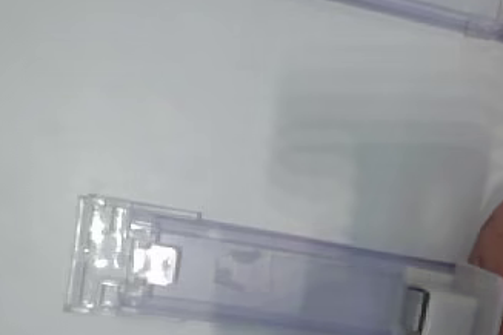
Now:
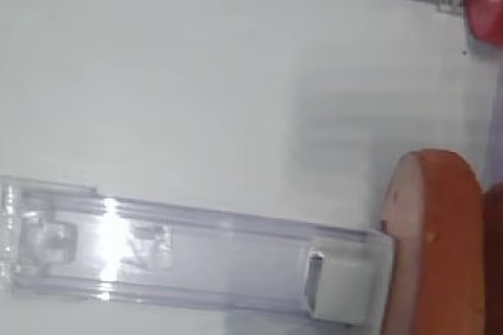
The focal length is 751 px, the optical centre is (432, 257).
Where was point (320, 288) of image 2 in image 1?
[427, 321]
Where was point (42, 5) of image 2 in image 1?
[162, 36]
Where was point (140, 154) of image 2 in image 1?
[246, 182]
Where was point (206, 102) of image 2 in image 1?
[311, 134]
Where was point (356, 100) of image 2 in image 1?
[450, 137]
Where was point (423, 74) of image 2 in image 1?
out of view
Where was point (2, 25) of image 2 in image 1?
[123, 54]
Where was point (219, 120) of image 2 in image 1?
[321, 152]
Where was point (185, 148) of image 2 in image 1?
[288, 178]
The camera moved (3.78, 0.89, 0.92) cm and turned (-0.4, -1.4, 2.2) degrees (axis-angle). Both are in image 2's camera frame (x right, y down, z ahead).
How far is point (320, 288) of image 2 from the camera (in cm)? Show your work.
In image 1: (427, 321)
Lens distortion: small
With the camera's turn undone = (427, 321) rotated by (0.4, 1.4, -2.2) degrees = (448, 316)
Shift in x = 448 - 320 = 128 px
Pixels from centre = 448 - 432 = 16 px
Depth = (focal length * move right - pixels from centre * move ahead) / shift = (751 * 3.78 - 16 * 0.92) / 128 = (2838.78 - 14.72) / 128 = 2824.06 / 128 = 22.1 cm
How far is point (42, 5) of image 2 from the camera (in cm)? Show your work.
In image 1: (162, 36)
Lens distortion: small
With the camera's turn undone = (162, 36) rotated by (0.4, 1.4, -2.2) degrees = (174, 42)
Shift in x = 174 - 42 = 132 px
Pixels from centre = 174 - 432 = -258 px
Depth = (focal length * move right - pixels from centre * move ahead) / shift = (751 * 3.78 - (-258) * 0.92) / 132 = (2838.78 - (-237.36)) / 132 = 3076.14 / 132 = 23.3 cm
